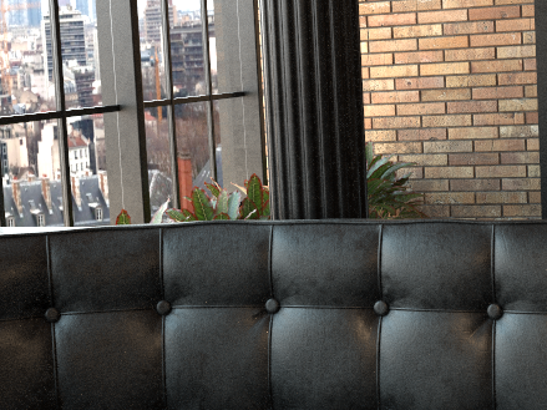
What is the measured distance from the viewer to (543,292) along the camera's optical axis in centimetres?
161

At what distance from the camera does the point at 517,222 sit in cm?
164

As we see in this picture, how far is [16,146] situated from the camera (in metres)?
3.43

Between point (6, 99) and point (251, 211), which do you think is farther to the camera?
point (251, 211)

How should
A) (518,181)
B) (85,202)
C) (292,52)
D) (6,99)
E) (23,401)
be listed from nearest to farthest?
(23,401)
(292,52)
(6,99)
(85,202)
(518,181)

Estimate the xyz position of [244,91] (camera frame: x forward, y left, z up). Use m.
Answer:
(5.16, 0.13, 0.53)

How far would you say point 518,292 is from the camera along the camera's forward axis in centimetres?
162

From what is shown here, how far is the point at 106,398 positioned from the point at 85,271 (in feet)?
0.67

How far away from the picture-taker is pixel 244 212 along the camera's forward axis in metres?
4.01

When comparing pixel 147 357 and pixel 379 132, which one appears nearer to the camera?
pixel 147 357

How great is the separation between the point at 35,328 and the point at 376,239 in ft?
1.84

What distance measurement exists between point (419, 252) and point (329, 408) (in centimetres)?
28

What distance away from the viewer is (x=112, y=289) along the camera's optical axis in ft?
5.87

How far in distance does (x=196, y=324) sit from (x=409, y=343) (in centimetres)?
35

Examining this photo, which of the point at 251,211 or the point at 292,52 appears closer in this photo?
the point at 292,52

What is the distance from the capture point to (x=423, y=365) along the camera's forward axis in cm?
166

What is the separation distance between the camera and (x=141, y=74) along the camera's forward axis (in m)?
4.03

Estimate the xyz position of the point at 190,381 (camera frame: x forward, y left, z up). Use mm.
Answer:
(1771, 132, -280)

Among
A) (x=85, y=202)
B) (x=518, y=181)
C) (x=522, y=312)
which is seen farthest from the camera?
(x=518, y=181)

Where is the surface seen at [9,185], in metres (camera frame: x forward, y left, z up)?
(3.39, 0.81, 0.06)

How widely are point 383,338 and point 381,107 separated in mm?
4623

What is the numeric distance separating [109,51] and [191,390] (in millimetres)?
2405

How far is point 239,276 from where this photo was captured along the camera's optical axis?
69.6 inches
